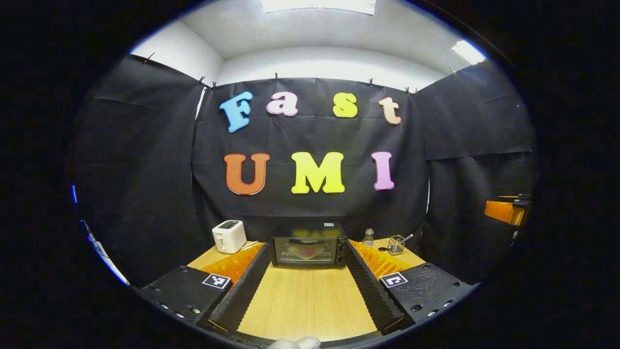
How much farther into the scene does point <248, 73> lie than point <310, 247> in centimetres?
41.4

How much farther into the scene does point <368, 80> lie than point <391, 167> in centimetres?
17.4

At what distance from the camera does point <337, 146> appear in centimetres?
99.8

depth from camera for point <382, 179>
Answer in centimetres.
94.0

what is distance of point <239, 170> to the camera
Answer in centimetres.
90.8

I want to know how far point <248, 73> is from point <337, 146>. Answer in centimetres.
107.9

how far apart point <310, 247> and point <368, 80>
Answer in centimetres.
159.1

